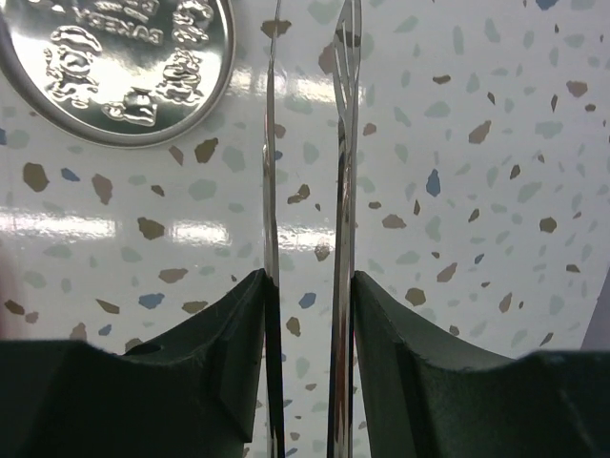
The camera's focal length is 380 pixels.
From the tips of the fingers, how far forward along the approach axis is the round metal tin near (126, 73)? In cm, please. 14.6
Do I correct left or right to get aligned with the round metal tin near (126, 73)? left
